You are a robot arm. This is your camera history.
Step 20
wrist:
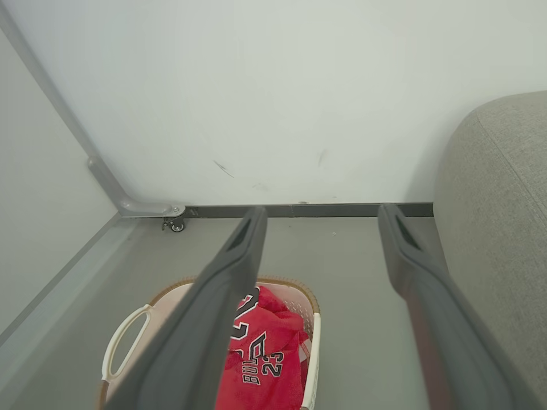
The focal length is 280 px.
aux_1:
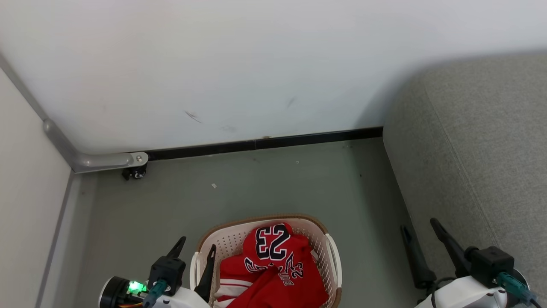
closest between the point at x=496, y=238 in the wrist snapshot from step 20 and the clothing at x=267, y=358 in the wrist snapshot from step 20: The point at x=496, y=238 in the wrist snapshot from step 20.
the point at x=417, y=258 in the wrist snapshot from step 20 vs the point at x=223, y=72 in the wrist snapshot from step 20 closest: The point at x=417, y=258 in the wrist snapshot from step 20.
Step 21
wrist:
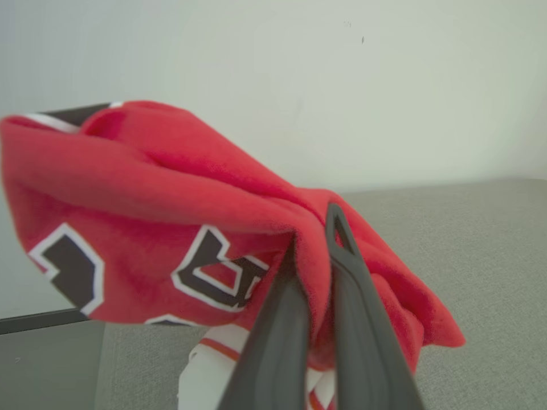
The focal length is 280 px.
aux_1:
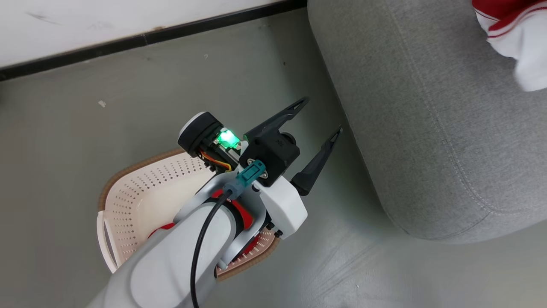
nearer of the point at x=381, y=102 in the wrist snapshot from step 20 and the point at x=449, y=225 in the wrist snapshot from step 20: The point at x=449, y=225 in the wrist snapshot from step 20.
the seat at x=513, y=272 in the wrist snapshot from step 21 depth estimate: 34.8 cm.
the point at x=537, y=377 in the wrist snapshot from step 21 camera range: 25.5 cm.
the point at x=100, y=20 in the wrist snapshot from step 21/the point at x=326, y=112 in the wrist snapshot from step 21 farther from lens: The point at x=326, y=112 in the wrist snapshot from step 21.
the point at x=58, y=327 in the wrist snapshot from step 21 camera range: 56.1 cm.
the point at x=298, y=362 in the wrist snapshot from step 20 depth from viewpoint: 42.9 cm.
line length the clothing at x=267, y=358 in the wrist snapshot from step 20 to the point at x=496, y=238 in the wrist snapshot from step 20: 35.5 cm.
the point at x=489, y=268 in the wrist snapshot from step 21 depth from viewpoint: 35.3 cm.
